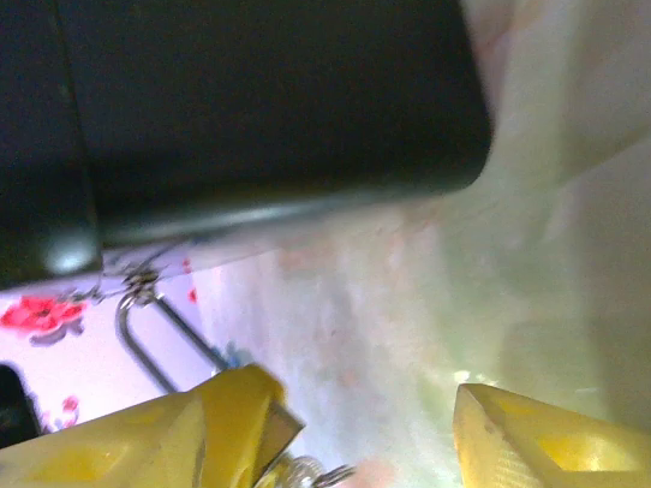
range to point 495,69:
84 mm
camera depth of point 22,88:
60 mm
point 299,477 observed depth:
147 mm
point 49,114 z-depth:
61 mm
point 135,123 distance from viewpoint:
65 mm
point 609,279 observed depth:
72 mm
distance from camera to point 193,219:
71 mm
